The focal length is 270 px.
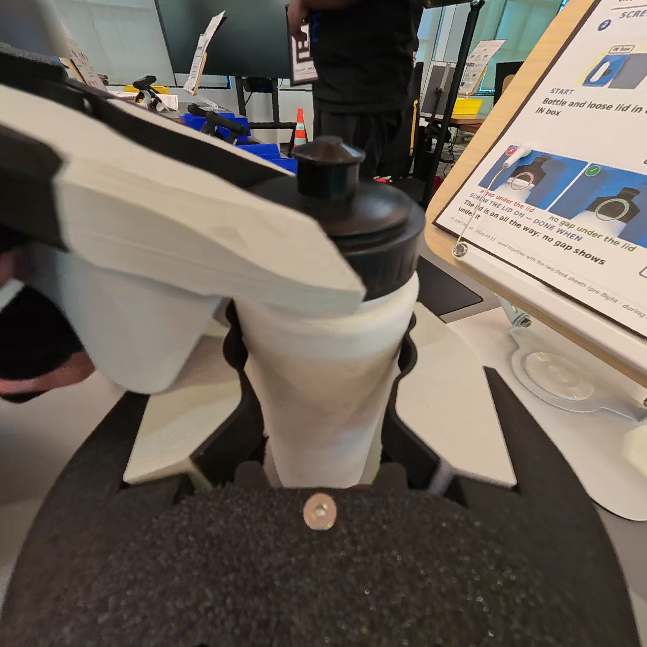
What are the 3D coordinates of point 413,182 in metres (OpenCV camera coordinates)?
(0.547, -0.852, 1.641)

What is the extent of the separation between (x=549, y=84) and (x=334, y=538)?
0.333 m

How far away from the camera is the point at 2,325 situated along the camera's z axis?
0.199 ft

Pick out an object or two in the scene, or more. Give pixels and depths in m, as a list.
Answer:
- lid [371,227]: 0.070 m
- person [364,70]: 0.976 m
- bottle [325,378]: 0.096 m
- orange cone [300,127]: 2.203 m

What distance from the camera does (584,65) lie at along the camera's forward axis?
7.83 inches

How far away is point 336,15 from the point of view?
88.3cm

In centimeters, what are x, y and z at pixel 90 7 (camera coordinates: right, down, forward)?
(-254.5, -345.1, 296.5)

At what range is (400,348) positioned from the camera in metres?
0.108

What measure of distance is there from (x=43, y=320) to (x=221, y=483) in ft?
0.192

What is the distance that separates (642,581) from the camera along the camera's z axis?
0.583 ft

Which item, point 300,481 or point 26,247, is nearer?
point 26,247

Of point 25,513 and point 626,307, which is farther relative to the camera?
point 25,513

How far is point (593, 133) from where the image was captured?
0.621ft

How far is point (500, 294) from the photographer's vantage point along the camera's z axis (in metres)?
0.220

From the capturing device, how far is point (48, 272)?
0.058m

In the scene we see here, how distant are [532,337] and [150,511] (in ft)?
1.339

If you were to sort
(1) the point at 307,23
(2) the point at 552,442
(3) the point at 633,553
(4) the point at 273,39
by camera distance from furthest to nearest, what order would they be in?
(4) the point at 273,39
(1) the point at 307,23
(3) the point at 633,553
(2) the point at 552,442

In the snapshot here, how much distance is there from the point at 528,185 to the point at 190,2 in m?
3.834
